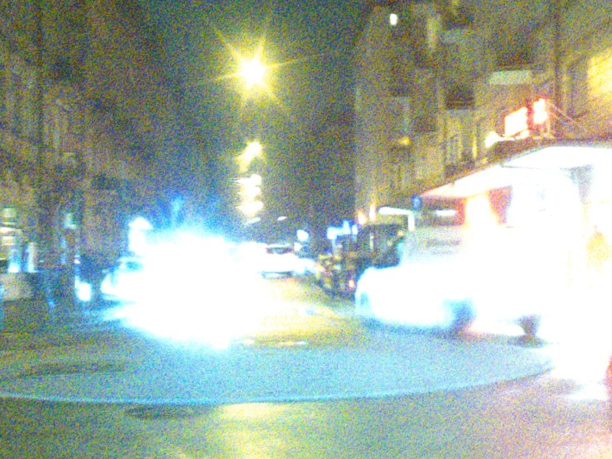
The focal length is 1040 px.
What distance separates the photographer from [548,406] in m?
9.40

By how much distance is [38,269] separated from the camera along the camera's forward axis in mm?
36800

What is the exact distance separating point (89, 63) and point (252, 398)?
4320 centimetres

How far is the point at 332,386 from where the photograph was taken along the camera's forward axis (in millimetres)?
10586

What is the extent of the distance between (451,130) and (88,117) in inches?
727

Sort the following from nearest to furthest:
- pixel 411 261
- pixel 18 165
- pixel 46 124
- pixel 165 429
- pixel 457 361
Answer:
pixel 165 429
pixel 457 361
pixel 411 261
pixel 18 165
pixel 46 124

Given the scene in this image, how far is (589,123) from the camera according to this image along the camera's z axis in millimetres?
24419

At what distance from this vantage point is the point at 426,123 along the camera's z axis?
45292mm

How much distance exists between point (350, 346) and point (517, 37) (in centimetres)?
1984

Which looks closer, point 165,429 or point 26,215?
point 165,429

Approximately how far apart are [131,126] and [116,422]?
51.3 m

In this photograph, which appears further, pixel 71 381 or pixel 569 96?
pixel 569 96

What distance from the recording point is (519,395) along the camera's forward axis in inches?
403

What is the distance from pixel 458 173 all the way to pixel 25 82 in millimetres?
15580

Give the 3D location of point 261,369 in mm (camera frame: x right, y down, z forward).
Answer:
(-495, 1514, 11822)

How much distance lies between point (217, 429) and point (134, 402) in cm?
181

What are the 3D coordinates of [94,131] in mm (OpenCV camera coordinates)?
(-10368, -4602, 51826)

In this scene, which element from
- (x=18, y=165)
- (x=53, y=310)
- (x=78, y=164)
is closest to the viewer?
(x=53, y=310)

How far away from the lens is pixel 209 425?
29.0 ft

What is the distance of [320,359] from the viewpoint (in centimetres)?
1258

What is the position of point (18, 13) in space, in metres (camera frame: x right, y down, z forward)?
(-9.89, -7.09, 36.51)

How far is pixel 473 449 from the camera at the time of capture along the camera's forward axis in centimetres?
753

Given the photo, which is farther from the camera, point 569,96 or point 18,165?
point 18,165
